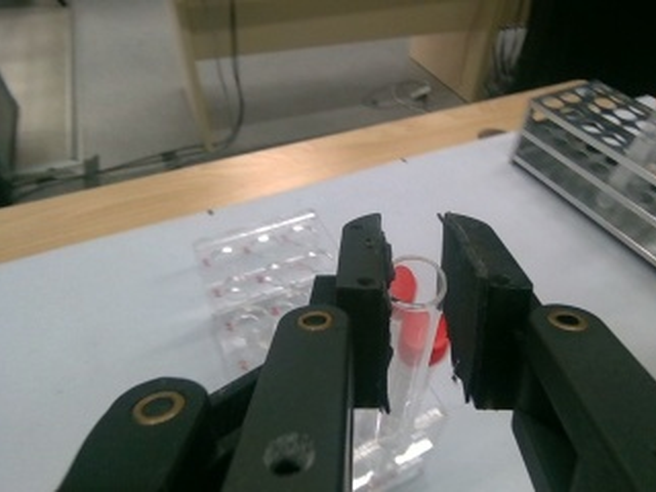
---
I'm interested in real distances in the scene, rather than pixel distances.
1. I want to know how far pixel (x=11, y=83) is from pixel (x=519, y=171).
91.2 in.
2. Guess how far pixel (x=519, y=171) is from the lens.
17.6 in.
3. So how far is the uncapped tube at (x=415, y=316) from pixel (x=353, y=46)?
101.3 in.
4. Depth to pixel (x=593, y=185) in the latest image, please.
15.4 in.
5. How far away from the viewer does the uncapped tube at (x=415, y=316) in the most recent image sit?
3.8 in.
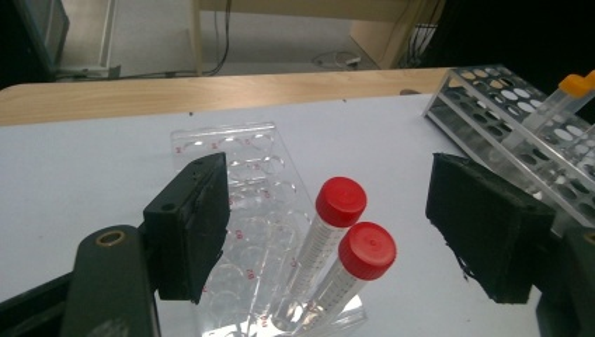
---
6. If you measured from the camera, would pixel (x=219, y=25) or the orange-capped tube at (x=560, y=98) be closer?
The orange-capped tube at (x=560, y=98).
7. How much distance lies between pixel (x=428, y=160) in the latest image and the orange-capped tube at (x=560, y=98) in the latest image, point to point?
5.2 in.
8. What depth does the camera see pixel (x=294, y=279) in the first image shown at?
10.0 in.
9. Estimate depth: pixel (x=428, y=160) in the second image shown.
14.2 in.
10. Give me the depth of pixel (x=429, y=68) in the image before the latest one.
85.6 in.
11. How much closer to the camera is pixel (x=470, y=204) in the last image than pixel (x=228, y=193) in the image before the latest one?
14.5 in.
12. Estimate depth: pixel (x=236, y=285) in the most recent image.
6.1 in.
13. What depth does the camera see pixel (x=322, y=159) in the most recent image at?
12.9 in.
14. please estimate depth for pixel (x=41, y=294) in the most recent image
2.2 in.
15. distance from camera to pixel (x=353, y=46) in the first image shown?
95.1 in.
